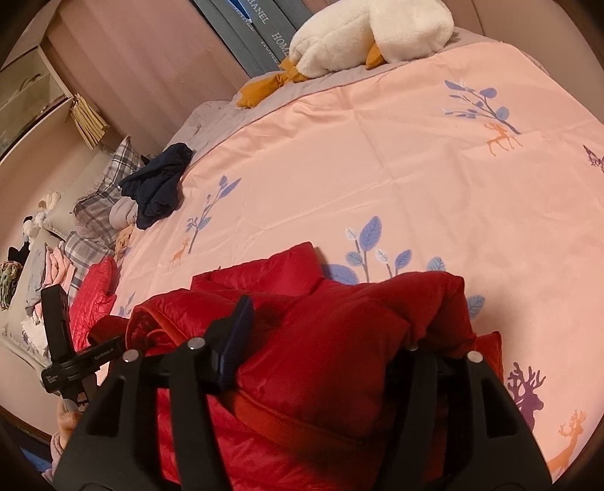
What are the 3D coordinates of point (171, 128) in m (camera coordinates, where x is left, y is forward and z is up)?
(0.858, 1.210, 0.729)

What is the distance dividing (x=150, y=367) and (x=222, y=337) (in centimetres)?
3.5

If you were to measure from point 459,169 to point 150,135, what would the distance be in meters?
1.70

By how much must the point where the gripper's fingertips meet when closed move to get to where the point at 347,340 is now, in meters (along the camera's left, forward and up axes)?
(-0.014, -0.054, 0.002)

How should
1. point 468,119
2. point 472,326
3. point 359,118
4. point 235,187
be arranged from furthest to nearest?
point 235,187 > point 359,118 > point 468,119 > point 472,326

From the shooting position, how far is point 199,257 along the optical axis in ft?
1.30

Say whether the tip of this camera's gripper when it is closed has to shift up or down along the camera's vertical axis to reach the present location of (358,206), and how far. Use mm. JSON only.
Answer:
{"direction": "up", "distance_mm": 77}

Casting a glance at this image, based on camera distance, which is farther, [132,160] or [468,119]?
[132,160]

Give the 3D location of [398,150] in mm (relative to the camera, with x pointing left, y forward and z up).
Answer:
(-135, 291, 127)

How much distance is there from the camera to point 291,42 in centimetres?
49.8

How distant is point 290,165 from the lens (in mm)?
414

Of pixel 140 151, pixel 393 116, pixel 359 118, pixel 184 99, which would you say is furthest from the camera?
pixel 140 151

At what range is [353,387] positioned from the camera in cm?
6.5

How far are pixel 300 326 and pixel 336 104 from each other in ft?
1.55

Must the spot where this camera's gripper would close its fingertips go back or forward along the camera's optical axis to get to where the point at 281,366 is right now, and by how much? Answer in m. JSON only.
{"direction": "back", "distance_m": 0.057}

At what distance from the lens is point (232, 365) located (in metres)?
0.08

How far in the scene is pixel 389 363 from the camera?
3.06 inches

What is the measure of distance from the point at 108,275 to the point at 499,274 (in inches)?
37.45

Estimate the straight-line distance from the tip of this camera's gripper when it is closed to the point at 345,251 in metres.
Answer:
0.13

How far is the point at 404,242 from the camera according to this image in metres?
0.21

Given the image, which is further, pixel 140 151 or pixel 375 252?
pixel 140 151

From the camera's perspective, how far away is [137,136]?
1.21 m

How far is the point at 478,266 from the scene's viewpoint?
0.517ft

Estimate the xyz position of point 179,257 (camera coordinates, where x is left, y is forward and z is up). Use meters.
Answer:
(0.263, 0.445, -0.035)

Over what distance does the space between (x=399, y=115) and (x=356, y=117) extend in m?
0.09

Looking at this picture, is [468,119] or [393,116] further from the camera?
[393,116]

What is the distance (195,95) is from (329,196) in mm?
1290
